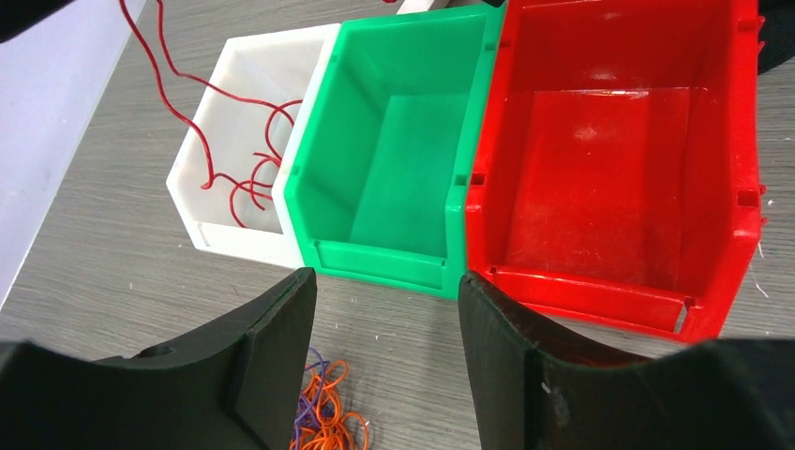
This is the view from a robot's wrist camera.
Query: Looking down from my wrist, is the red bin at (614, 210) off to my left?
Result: Nope.
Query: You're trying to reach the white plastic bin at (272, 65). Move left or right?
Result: Left.
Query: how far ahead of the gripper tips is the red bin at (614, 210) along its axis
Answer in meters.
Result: 0.090 m.
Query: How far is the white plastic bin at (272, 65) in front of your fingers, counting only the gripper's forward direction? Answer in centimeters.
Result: 25.6 cm.
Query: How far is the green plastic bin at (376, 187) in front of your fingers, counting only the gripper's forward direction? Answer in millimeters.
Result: 156 mm.
